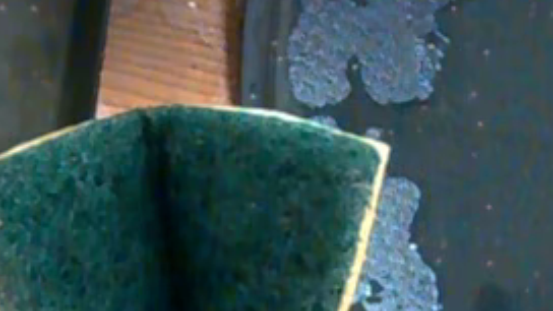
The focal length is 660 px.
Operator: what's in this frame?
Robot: A creased dark green scouring pad with a pale yellow edge is in front of a dark surface with patches of foamy suds, with a strip of wood behind it.
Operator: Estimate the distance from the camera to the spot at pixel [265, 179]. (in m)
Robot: About 0.078 m from the camera.
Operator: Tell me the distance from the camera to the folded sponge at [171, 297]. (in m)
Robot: Roughly 0.075 m from the viewpoint.
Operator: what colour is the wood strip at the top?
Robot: Orange-brown
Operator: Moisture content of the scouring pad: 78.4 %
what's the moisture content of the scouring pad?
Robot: The scouring pad's moisture content is 78.4 %.
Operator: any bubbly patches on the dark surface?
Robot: Yes, there are bubbly patches on the dark surface.
